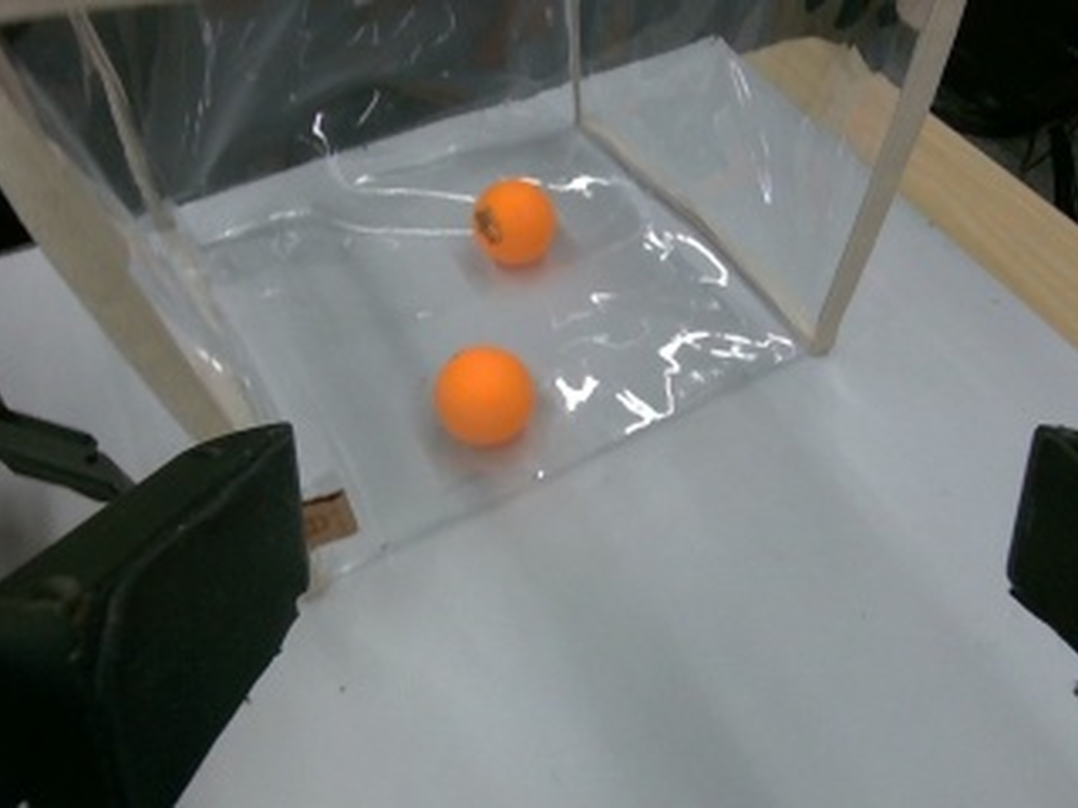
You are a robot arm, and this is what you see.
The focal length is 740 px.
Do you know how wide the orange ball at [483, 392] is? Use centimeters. Around 3.8 cm across.
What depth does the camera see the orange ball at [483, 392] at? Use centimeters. It's about 28.2 cm away.
